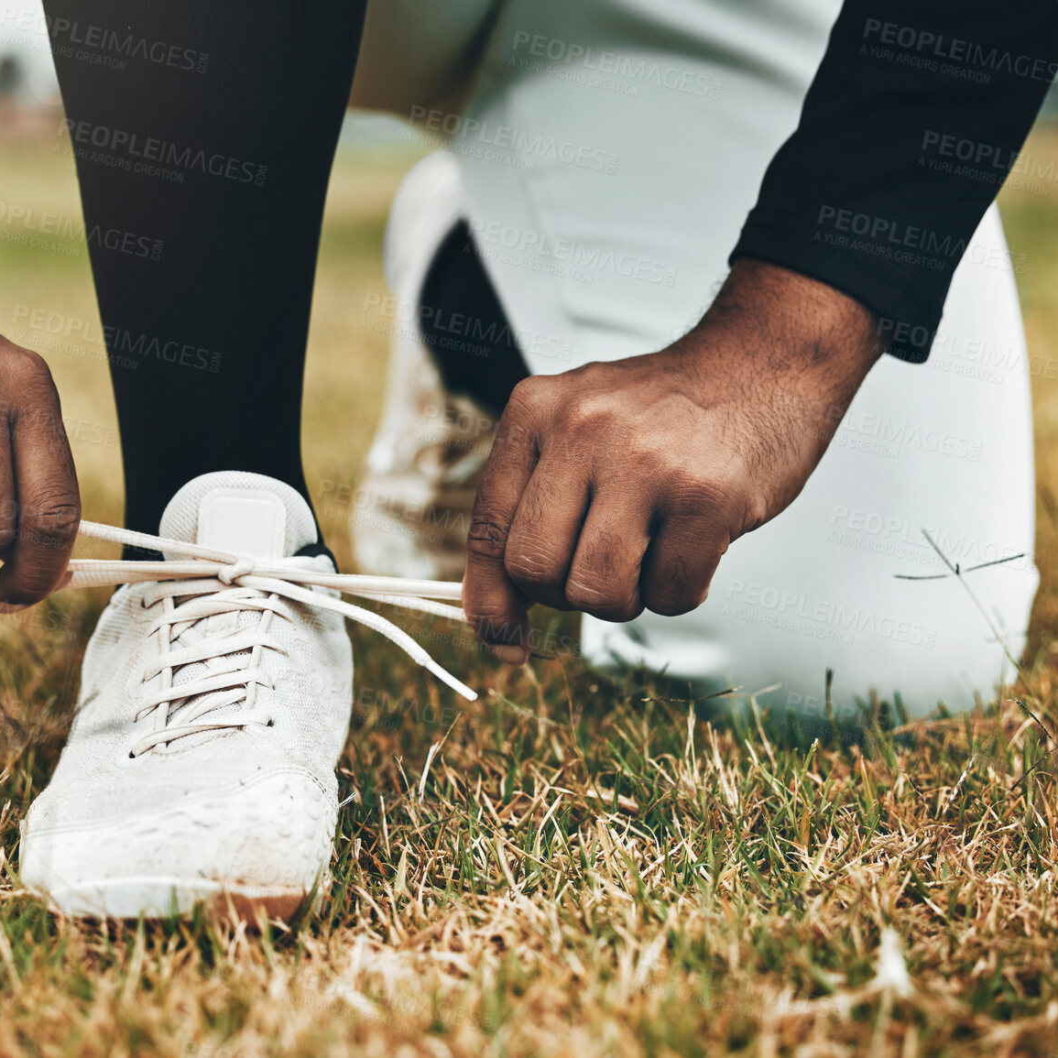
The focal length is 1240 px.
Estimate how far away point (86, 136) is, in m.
0.495
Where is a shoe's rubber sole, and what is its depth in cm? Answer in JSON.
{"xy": [173, 899], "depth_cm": 38.5}
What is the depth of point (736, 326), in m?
0.437
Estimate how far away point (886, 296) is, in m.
0.436
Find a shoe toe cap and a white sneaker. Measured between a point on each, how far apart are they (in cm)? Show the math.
Shoe toe cap: at (190, 839), depth ≈ 38.8 cm
White sneaker: at (208, 713), depth ≈ 45.6 cm
Gap in the image plane ≈ 3.0 cm
Depth gap = 45.6 - 38.8 = 6.8 cm
Total distance = √(gap in the image plane² + depth gap²) = √(3.0² + 6.8²) = 7.4 cm
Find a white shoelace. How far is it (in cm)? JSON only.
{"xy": [242, 595], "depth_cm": 48.5}
